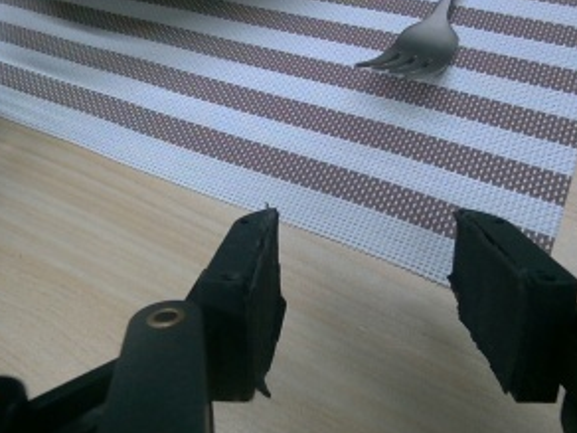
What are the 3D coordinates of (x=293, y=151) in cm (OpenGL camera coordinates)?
(0.2, 2.3, -15.4)

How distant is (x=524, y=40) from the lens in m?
0.155

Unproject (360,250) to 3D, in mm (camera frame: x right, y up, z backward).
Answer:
(22, -10, -131)

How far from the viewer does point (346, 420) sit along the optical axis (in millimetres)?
110

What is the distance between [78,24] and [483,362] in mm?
231

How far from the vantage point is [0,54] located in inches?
8.66

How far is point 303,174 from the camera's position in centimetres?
14.9

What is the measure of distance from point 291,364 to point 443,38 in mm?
130

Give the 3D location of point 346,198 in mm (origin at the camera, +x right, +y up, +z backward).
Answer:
(19, 6, -140)

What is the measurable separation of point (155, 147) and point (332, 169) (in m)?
0.070

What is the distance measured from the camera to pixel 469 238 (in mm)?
88

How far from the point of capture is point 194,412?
48 mm

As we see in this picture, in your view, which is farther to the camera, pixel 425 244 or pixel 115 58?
pixel 115 58

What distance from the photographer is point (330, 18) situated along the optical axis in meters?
0.183

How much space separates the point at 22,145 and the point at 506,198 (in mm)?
187

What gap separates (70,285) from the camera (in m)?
0.149

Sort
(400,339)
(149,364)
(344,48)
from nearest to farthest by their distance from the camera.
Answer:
(149,364), (400,339), (344,48)

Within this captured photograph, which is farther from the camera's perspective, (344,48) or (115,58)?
(115,58)

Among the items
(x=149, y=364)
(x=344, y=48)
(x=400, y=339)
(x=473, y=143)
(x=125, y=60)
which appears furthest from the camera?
(x=125, y=60)

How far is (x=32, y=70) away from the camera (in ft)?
0.684

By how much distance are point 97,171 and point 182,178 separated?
0.036 m

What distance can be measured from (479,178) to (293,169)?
0.204ft
